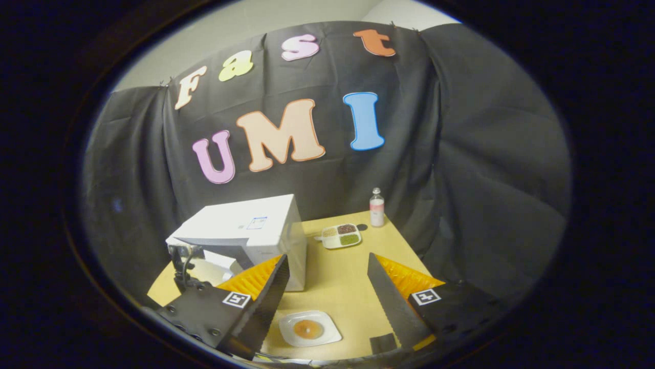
The surface at (432, 280) sits 0.080 m from the camera.
The surface at (246, 169) has a depth from the camera of 0.705 m.
The estimated depth of the microwave seen at (245, 230) from the camera is 0.364 m.
